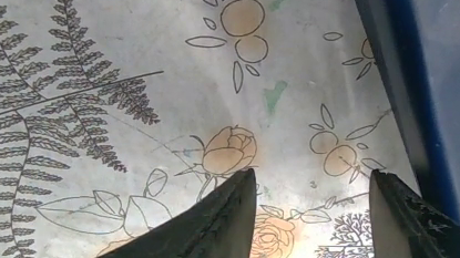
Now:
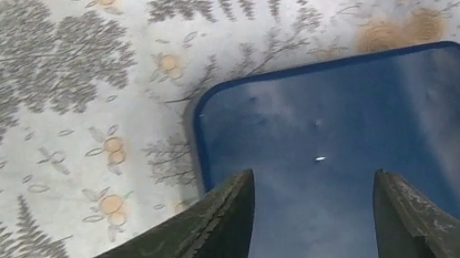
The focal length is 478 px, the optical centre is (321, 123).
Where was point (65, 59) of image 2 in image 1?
out of view
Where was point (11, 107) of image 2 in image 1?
out of view
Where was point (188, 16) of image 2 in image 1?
out of view
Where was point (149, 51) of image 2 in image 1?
out of view
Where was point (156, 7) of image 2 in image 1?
out of view
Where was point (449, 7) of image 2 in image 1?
out of view
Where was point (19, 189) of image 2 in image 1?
out of view
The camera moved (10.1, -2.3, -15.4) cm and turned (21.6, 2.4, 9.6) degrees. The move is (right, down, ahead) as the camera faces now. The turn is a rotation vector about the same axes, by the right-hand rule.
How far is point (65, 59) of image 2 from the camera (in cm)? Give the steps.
In image 1: out of view, so can't triangulate
Estimated depth ≈ 28.2 cm
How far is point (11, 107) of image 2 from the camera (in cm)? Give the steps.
In image 1: out of view, so can't triangulate
Estimated depth ≈ 27.3 cm
